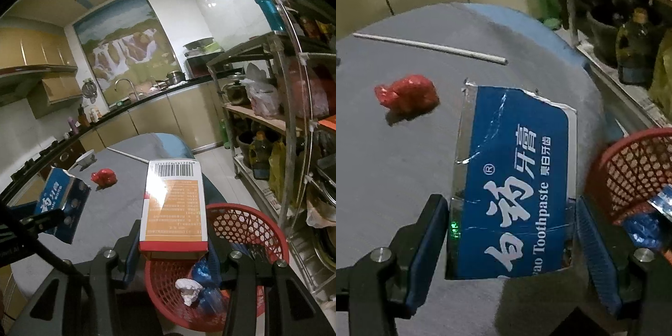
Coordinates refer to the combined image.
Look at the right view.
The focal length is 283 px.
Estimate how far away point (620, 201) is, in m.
0.396
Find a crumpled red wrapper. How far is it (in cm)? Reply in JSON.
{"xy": [407, 94], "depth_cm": 35.8}
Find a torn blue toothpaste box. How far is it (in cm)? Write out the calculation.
Location: (516, 176)
Endpoints: (453, 179), (576, 192)
Apparent size = sqrt((576 - 453)**2 + (192 - 179)**2) = 124 px
Real size ~ 5.4 cm
Depth = focal length * real size / apparent size = 283 * 5.4 / 124 = 12.3 cm
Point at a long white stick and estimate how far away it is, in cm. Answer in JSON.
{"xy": [440, 49], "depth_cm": 49.1}
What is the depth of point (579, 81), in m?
0.337
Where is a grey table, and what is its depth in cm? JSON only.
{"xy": [348, 163], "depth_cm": 34.2}
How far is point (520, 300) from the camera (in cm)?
19.7
